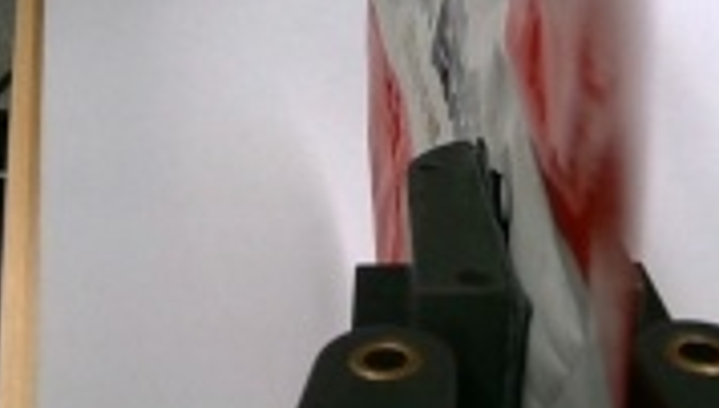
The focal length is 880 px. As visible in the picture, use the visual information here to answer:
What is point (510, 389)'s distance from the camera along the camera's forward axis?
0.082 meters

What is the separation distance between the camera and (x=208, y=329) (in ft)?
0.829

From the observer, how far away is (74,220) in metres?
0.276

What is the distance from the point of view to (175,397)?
24.2cm

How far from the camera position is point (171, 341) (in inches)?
9.89

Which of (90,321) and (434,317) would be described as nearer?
(434,317)

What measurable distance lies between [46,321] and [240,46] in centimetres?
11.6

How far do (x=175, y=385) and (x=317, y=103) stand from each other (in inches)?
4.16

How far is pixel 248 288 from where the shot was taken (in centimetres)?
26.0

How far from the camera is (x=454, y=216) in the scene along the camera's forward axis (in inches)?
3.59

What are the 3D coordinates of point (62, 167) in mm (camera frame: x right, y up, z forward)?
(-95, 12, 288)

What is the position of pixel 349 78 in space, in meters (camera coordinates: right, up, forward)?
(-0.003, 0.044, 0.304)

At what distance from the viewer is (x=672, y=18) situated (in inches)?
12.42

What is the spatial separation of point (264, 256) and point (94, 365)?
5.6 centimetres

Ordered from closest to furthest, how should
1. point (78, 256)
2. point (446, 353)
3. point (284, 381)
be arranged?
point (446, 353)
point (284, 381)
point (78, 256)

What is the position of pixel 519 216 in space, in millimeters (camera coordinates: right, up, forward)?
(15, -1, 83)

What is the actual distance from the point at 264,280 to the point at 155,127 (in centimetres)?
7.1

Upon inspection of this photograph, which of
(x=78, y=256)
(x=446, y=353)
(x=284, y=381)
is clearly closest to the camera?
(x=446, y=353)

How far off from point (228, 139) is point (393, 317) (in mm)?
208

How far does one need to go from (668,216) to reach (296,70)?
134mm

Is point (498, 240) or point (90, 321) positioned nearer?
point (498, 240)

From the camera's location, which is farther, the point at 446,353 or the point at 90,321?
the point at 90,321

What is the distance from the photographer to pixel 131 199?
279 millimetres
